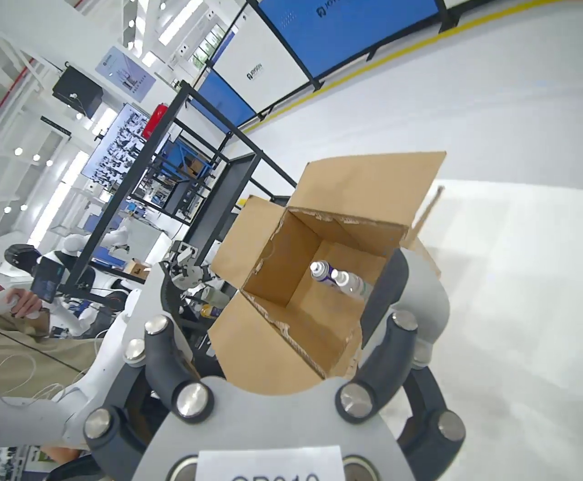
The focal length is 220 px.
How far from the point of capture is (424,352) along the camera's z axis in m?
0.08

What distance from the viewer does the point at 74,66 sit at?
2.61 metres

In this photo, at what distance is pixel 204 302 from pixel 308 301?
613 millimetres

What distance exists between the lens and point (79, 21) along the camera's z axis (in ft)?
8.13

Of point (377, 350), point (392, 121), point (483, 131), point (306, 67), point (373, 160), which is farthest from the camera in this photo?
point (306, 67)

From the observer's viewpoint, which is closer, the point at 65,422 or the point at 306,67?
the point at 65,422

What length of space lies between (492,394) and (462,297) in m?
0.13

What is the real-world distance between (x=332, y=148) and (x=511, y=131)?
3.854ft

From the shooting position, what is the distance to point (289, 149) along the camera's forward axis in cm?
244.4

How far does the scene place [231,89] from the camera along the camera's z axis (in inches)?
124.96

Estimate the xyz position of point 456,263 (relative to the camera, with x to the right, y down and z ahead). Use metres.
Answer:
(0.291, 0.042, 0.363)

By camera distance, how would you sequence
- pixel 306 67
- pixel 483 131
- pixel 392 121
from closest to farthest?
pixel 483 131 < pixel 392 121 < pixel 306 67

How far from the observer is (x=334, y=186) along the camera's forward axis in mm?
422

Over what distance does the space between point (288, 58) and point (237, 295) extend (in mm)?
2956

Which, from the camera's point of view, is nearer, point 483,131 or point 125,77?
point 483,131

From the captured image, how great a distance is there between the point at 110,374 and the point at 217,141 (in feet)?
13.08

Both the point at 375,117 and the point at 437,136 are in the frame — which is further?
the point at 375,117

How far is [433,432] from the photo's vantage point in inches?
2.38

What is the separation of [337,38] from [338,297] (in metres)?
2.65

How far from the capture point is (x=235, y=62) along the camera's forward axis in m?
2.77

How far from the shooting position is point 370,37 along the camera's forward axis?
191.7 centimetres

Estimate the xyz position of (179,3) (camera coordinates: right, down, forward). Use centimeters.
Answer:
(-177.5, -397.5, 335.5)

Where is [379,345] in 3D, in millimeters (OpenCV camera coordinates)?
(30, 34, 70)
